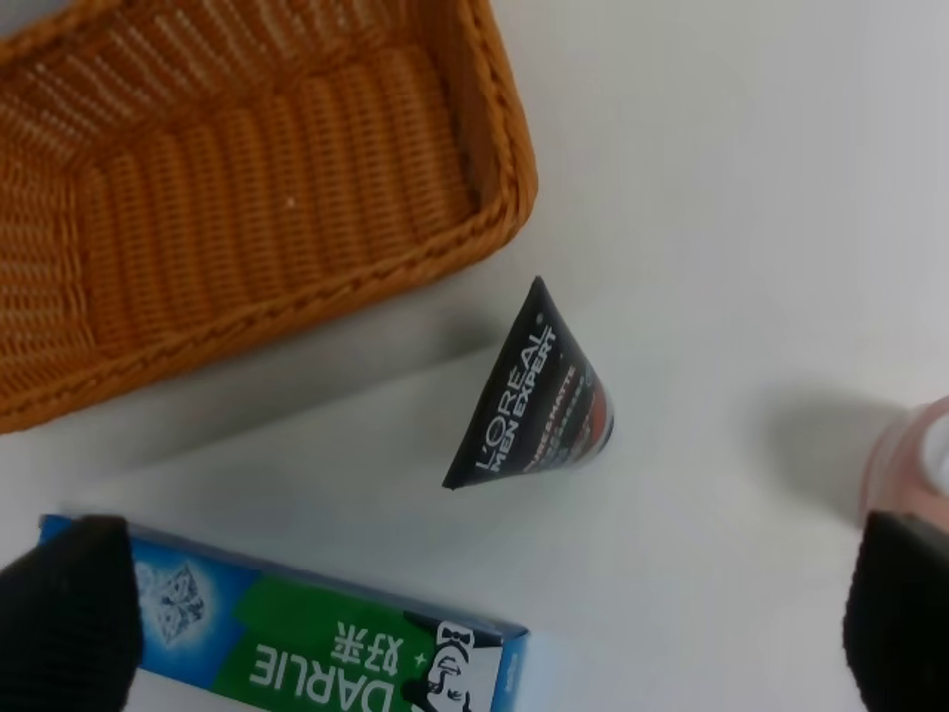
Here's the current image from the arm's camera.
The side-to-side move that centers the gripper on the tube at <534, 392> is eighteen millimetres right.
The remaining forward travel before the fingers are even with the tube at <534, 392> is one hundred ninety-three millimetres.
